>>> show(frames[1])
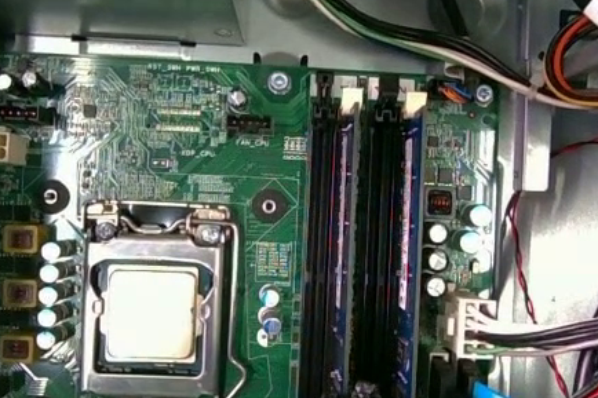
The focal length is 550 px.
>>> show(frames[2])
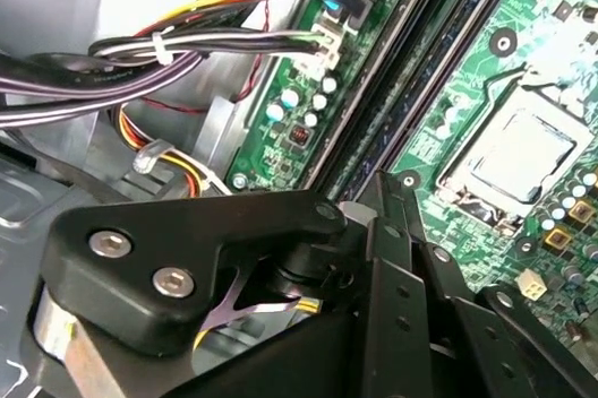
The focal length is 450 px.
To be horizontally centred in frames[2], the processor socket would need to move left.
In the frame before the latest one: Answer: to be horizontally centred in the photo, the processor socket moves right.
